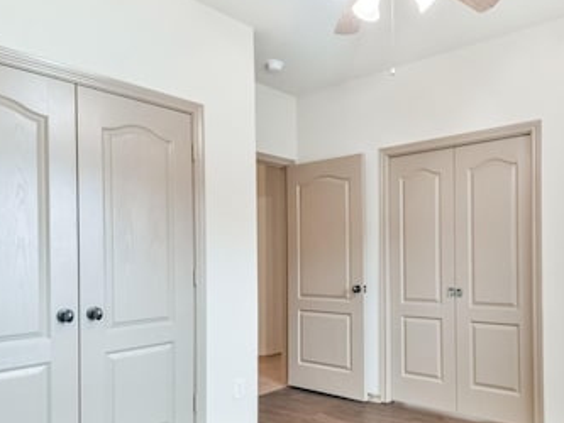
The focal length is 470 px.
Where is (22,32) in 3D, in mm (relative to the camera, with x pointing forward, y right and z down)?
(2574, -1139, -800)

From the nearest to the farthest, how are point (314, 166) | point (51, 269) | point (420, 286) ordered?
point (51, 269), point (420, 286), point (314, 166)

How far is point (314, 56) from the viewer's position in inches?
150

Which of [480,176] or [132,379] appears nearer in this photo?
[132,379]

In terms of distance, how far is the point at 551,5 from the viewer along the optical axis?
9.20ft

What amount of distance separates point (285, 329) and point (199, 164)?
2.15m

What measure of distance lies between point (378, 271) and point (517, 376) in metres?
1.39

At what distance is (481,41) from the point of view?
132 inches

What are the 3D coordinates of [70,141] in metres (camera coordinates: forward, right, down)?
(2.66, -1.00, -0.33)

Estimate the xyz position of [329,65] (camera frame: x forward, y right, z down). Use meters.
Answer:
(3.94, 0.42, -1.16)

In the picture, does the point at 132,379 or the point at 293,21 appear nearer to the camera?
the point at 132,379

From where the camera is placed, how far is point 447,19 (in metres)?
3.11

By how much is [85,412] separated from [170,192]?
4.10 feet

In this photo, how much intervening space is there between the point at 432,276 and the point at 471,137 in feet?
3.62

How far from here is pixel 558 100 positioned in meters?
2.91

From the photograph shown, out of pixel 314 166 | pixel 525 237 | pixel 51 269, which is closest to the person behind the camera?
pixel 51 269

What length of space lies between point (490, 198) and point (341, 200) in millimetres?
1348

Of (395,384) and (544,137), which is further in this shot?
(395,384)

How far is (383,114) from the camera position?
3.97m

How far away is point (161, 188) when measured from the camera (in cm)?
295

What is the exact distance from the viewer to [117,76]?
286 cm

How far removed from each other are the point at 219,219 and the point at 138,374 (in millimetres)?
1035

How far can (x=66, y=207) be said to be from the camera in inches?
103
